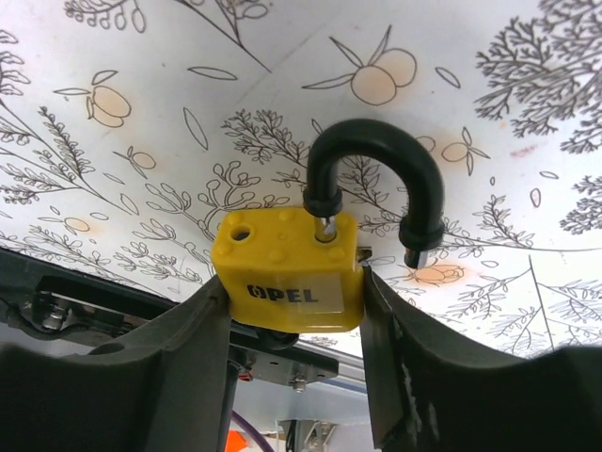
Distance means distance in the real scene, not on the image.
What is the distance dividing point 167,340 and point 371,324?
47 millimetres

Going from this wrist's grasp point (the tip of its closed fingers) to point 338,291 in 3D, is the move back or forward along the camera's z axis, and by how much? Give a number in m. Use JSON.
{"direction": "back", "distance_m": 0.039}

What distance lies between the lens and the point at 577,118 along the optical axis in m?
0.085

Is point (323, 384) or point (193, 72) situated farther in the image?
point (323, 384)

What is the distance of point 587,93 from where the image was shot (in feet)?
0.263

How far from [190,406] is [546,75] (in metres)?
0.098

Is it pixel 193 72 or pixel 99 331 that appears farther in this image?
pixel 99 331

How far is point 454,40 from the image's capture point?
0.240 ft

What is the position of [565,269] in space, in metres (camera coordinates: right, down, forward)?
(0.101, 0.015, 0.139)

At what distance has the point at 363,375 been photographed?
0.098m

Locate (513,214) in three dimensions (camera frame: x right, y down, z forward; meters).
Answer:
(0.067, -0.005, 0.115)

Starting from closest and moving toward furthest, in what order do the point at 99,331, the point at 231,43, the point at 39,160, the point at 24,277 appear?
the point at 231,43 < the point at 39,160 < the point at 24,277 < the point at 99,331

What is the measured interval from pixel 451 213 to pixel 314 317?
0.182 ft

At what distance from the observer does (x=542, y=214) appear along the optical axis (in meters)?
0.114

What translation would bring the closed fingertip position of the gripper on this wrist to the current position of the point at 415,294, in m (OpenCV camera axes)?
(0.053, 0.010, 0.017)

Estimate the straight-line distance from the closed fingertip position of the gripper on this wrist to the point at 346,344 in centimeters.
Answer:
10.1

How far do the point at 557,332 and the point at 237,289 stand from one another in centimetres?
17.1

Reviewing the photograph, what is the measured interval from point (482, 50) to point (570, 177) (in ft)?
0.166

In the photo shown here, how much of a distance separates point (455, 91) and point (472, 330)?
151mm

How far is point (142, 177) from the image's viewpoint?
11.6cm

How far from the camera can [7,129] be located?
0.340 ft

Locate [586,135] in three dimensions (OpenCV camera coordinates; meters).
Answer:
(0.069, -0.023, 0.089)

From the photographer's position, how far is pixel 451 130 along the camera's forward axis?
9.1 cm

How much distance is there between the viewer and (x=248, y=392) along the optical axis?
1.289 feet

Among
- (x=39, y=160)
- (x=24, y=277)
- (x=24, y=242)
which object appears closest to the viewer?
(x=39, y=160)

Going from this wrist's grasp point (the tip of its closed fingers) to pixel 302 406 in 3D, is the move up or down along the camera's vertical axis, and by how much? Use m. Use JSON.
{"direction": "down", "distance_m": 0.185}

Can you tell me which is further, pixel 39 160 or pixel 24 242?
pixel 24 242
